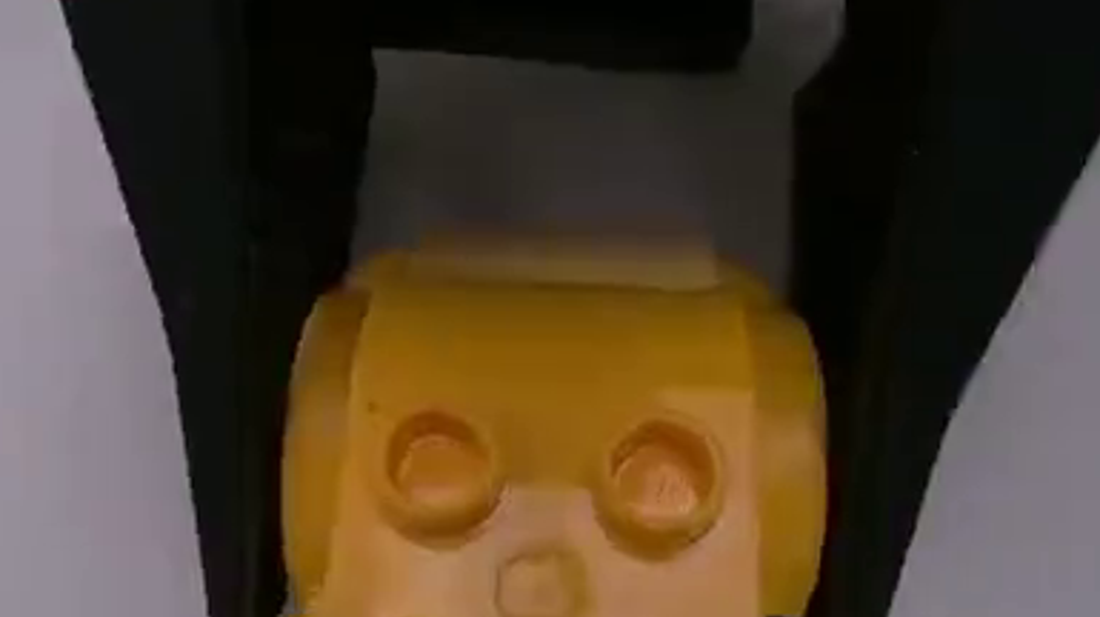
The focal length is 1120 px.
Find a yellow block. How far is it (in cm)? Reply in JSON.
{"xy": [552, 455], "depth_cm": 8.8}
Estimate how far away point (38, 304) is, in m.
0.154
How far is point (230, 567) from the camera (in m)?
0.111
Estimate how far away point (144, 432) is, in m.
0.145
